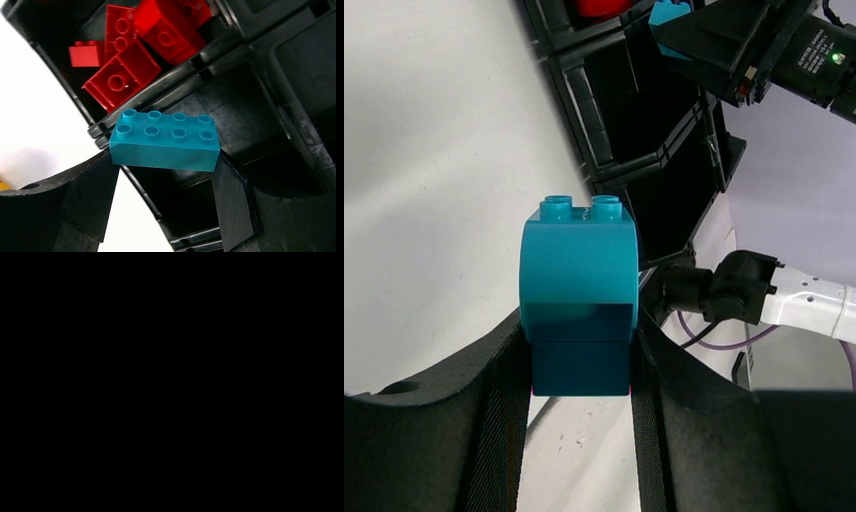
Q1. Are my fingertips within 0.017 meters of the long brick at (163, 137)? Return a boolean.
A1. false

